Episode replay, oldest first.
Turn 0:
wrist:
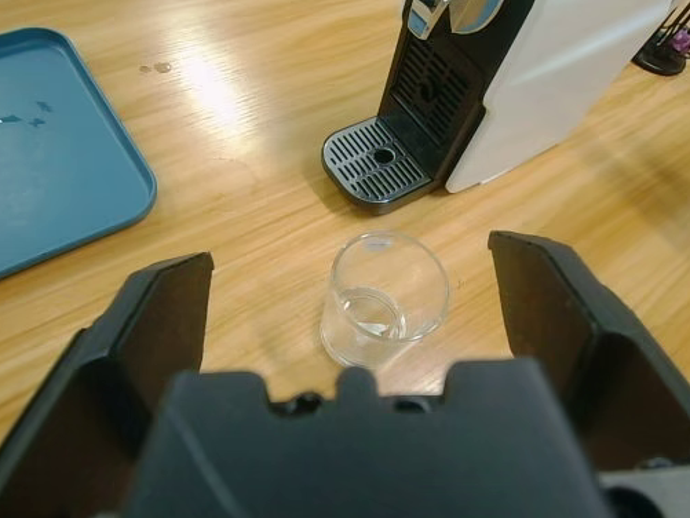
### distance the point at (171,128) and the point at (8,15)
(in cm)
21.4 cm

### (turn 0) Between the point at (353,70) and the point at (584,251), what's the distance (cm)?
29.5 cm

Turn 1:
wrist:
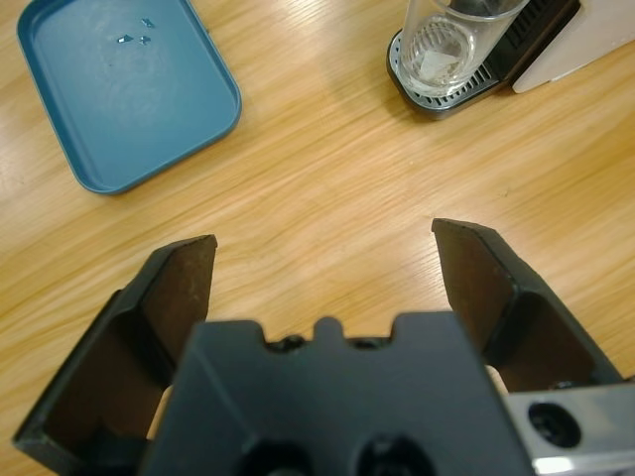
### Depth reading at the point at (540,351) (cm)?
7.3 cm

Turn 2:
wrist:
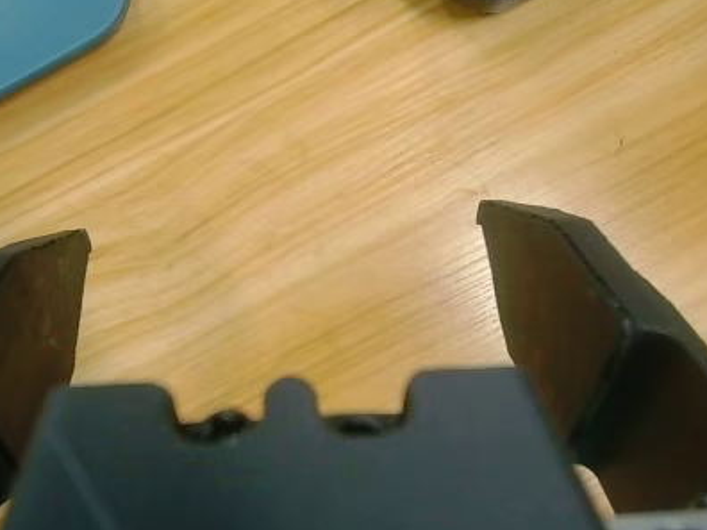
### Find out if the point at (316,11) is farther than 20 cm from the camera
Yes

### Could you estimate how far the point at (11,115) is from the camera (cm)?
25.1 cm

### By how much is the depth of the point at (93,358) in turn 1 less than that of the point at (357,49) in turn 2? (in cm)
20.7 cm

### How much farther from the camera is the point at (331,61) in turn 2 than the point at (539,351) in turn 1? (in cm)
19.6 cm

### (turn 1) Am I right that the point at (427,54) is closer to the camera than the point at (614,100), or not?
Yes

